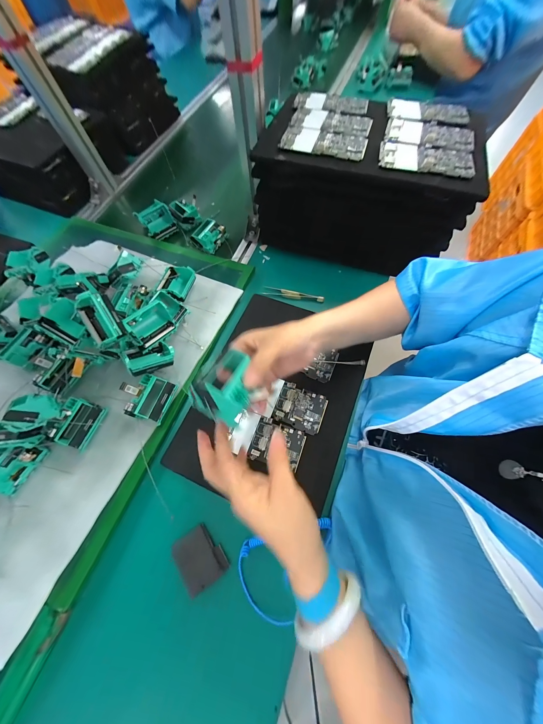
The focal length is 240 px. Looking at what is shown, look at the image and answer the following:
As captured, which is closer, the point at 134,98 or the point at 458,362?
the point at 458,362

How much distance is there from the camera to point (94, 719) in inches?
14.15

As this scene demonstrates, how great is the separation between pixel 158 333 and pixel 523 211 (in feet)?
4.821

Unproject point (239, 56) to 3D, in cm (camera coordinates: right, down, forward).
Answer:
(-4.1, -39.0, 30.1)

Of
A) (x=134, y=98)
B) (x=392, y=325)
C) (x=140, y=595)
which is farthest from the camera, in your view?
(x=134, y=98)

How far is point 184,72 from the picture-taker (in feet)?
3.321

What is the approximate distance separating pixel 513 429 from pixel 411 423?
0.215 ft

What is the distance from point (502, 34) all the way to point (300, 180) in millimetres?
872

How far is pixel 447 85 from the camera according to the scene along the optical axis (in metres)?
0.743

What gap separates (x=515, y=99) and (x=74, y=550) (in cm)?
157.1

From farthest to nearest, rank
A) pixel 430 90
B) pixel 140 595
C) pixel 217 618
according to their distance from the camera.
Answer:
1. pixel 430 90
2. pixel 217 618
3. pixel 140 595

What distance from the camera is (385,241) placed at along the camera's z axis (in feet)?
1.433

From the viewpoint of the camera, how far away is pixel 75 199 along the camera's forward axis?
57.1cm

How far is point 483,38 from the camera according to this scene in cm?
63.0

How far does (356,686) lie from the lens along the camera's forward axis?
0.622ft

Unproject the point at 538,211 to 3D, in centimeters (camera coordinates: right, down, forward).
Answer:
(99.6, -56.0, 87.9)

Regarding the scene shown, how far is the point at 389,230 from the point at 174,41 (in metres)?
1.267

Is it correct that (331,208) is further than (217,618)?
No

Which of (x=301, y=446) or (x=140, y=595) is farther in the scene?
(x=140, y=595)

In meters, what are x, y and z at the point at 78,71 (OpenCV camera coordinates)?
(-0.428, -0.646, 0.524)

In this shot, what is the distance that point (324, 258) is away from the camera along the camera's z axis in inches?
20.64

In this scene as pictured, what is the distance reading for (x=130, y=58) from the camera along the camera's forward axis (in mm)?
562

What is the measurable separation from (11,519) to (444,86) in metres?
1.473
